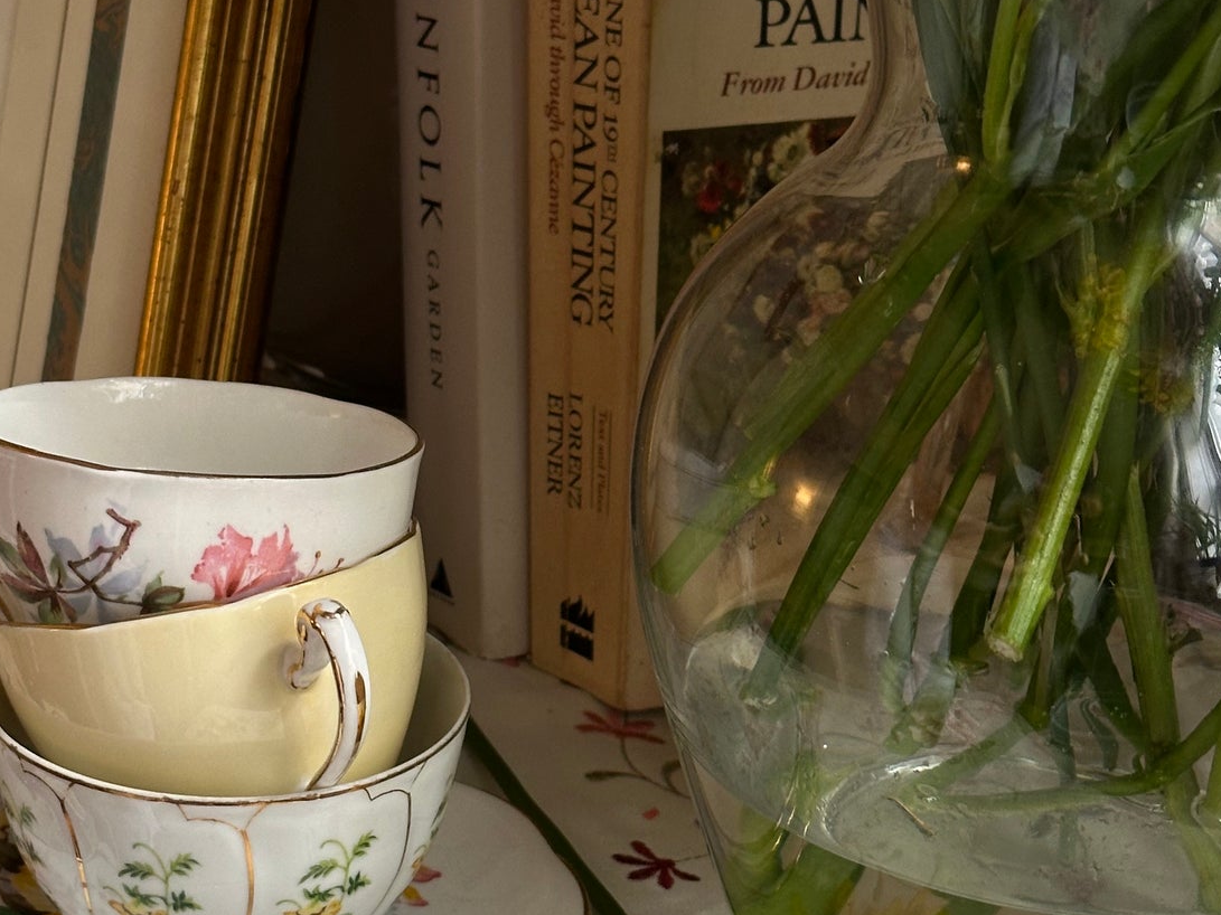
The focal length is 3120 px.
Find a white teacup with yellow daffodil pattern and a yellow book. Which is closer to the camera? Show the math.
White teacup with yellow daffodil pattern: at (231, 864), depth ≈ 56.7 cm
Yellow book: at (656, 120), depth ≈ 72.9 cm
Depths: 56.7 < 72.9
Closer to the camera: white teacup with yellow daffodil pattern
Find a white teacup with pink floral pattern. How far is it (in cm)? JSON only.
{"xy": [147, 489], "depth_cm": 57.6}
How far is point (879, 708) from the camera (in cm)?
55.3
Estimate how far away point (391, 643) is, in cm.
58.9
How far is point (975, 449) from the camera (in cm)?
53.5
